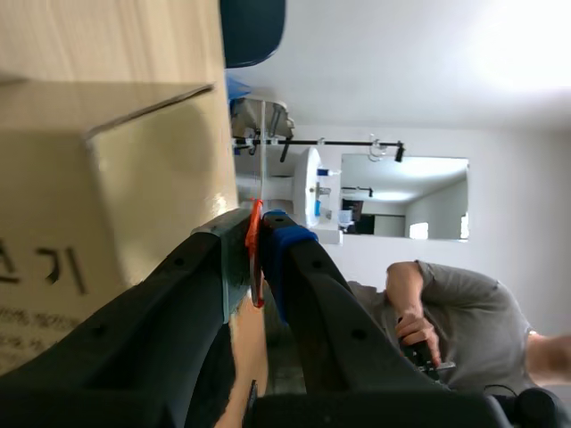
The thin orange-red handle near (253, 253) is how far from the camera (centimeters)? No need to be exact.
That's 11 cm.

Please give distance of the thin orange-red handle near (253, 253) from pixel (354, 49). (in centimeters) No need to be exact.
Close to 167 cm.

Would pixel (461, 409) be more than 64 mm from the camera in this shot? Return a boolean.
false

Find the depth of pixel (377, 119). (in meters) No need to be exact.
It's 2.28 m away.

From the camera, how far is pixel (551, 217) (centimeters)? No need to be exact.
217 cm or so.

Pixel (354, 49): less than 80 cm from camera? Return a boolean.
false

